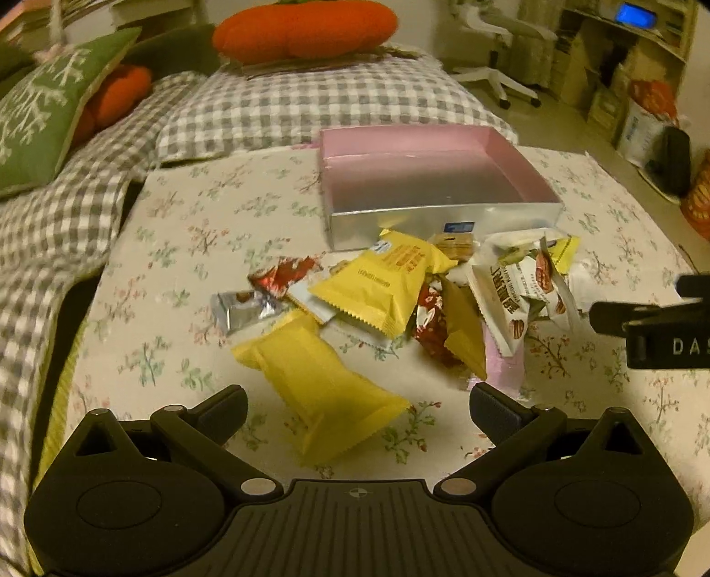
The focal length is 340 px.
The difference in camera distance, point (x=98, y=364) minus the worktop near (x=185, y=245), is -9.7 cm.
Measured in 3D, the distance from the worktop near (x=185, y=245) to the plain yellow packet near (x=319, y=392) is 24.3 cm.
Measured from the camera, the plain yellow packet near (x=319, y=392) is 19.9 cm away.
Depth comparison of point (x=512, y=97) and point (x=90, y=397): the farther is point (x=512, y=97).
